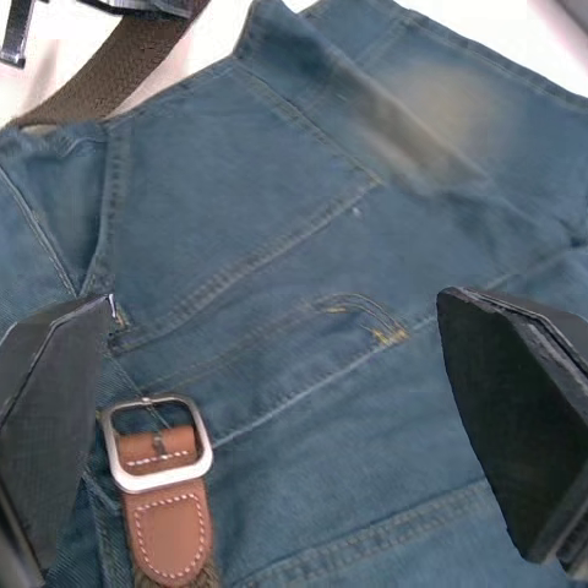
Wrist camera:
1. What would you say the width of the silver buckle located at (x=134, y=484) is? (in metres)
0.043
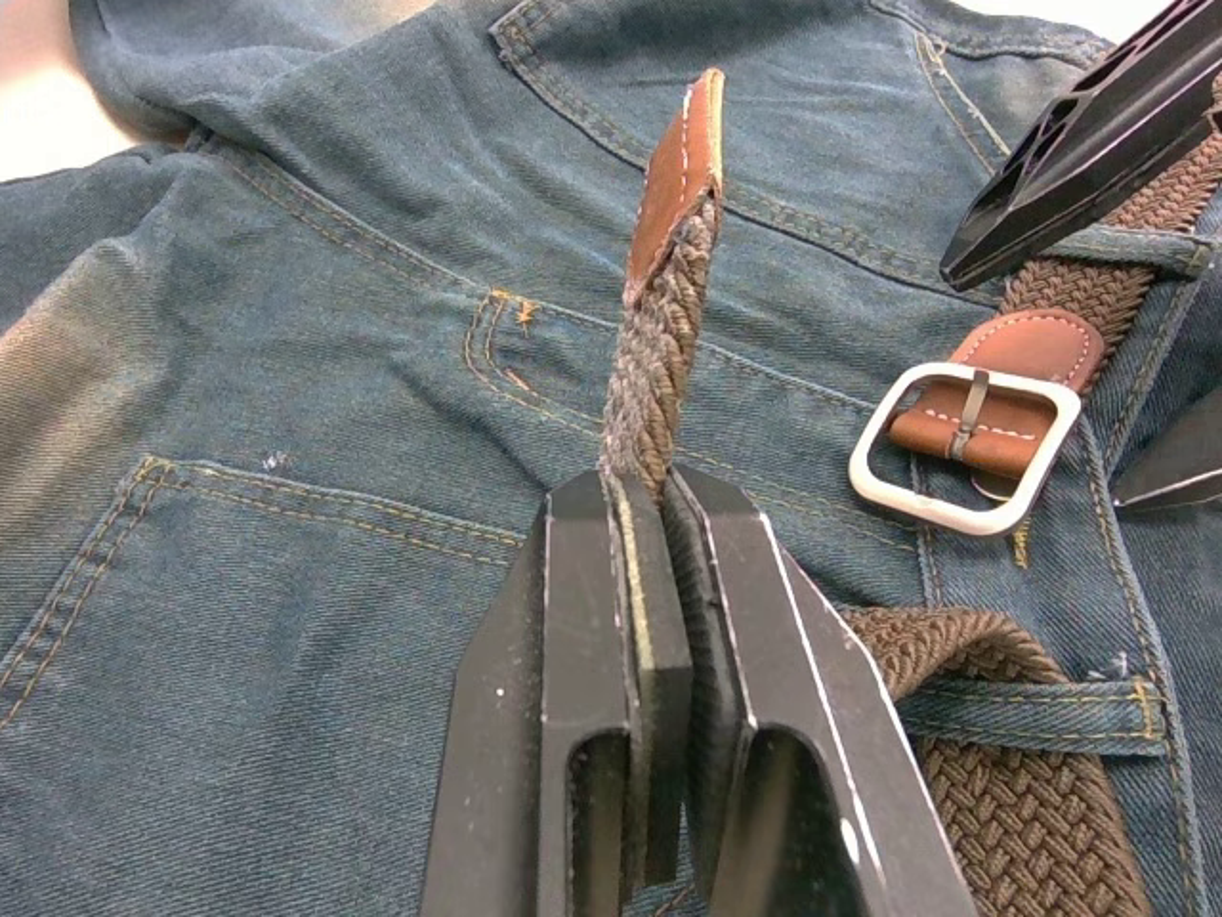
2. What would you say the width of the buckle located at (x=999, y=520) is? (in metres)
0.043
